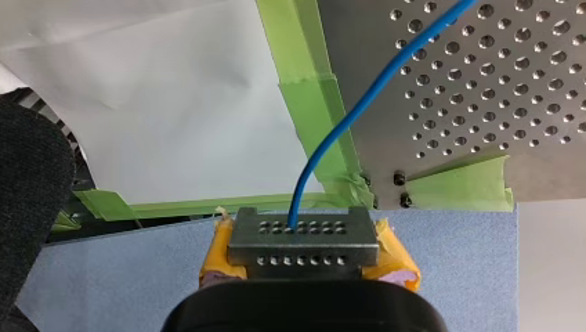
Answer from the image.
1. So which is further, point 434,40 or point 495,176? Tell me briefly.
Point 495,176, I'd say.
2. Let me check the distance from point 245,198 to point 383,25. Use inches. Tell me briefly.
It comes to 9.1 inches.
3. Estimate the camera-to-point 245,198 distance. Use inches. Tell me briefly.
That's 17.0 inches.
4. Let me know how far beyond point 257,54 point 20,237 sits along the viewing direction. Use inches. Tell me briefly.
About 2.9 inches further away.
